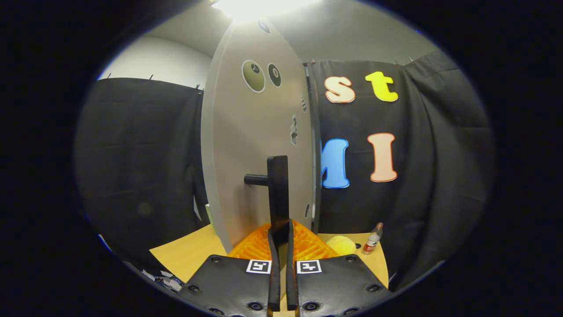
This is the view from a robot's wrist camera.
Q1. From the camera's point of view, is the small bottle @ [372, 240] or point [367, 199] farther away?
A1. point [367, 199]

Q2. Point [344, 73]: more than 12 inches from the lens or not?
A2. yes

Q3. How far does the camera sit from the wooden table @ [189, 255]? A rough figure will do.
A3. 18 inches

